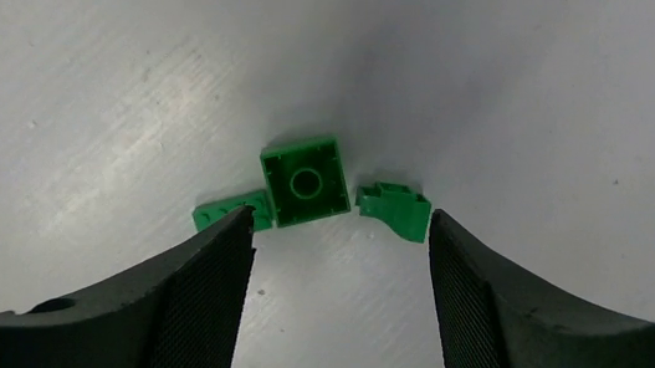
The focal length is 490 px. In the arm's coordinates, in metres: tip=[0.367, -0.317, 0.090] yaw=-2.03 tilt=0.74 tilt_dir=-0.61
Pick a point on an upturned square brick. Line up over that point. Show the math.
Upturned square brick: pixel (301, 183)
Where the gripper would land: (328, 179)
Gap right in the image ≈ -0.011 m
Gap up in the image ≈ -0.002 m
Image right, in the arm's axes = (cos(yaw), sin(yaw)) = (cos(-2.03), sin(-2.03)) = (-0.443, -0.896)
Image up, in the arm's axes = (-sin(yaw), cos(yaw)) = (0.896, -0.443)
Move = gap right × image right + gap up × image up = -0.011 × (-0.443, -0.896) + (-0.002) × (0.896, -0.443) = (0.003, 0.011) m
Target = tip + move = (0.367, -0.317) + (0.003, 0.011) = (0.370, -0.306) m
Distance to move = √(0.003² + 0.011²) = 0.011 m
Lined up before moving (within 0.02 m)? 0.011 < 0.02, so yes
